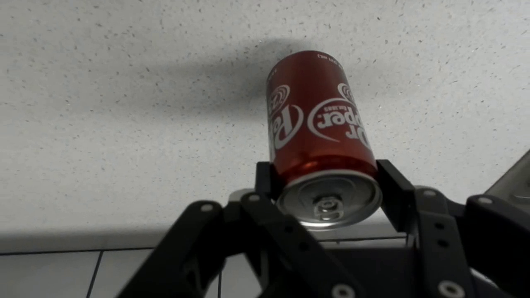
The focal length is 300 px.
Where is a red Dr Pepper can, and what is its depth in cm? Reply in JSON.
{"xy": [323, 159], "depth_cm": 14.1}
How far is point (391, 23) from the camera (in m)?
0.231
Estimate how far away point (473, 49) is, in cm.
25.1
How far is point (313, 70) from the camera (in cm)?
18.5
